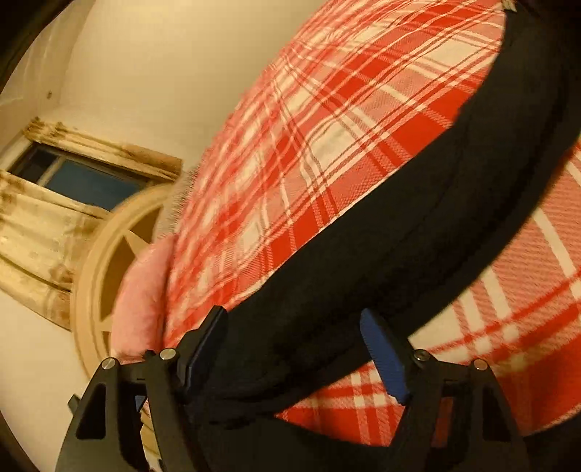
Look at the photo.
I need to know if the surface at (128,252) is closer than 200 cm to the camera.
yes
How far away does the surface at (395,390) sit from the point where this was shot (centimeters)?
~6.4 cm
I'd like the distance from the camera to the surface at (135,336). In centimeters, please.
~50.5 cm
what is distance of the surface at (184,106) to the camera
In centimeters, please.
~119.4 cm
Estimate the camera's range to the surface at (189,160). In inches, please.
~58.0 in
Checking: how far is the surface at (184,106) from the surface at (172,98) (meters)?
~0.120 m
